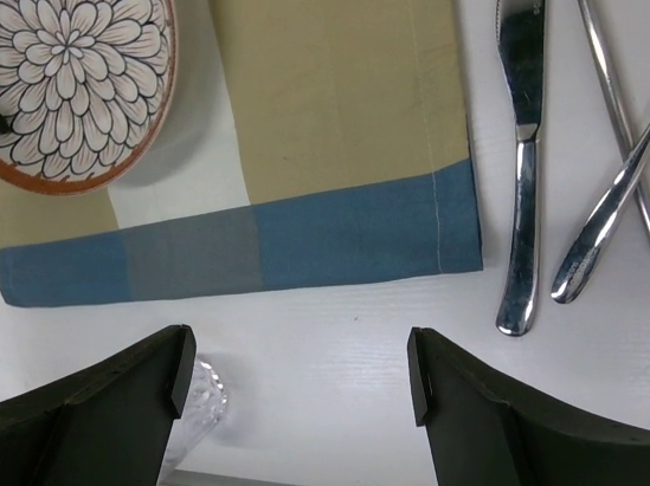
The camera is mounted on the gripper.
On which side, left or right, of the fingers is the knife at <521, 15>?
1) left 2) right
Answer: 2) right
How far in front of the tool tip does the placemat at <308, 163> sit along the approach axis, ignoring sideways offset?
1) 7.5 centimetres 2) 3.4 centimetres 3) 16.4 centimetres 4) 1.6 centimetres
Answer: 3) 16.4 centimetres
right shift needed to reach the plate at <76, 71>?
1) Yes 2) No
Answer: 2) No
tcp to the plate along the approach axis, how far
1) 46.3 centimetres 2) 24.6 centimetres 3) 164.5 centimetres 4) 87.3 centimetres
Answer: 2) 24.6 centimetres
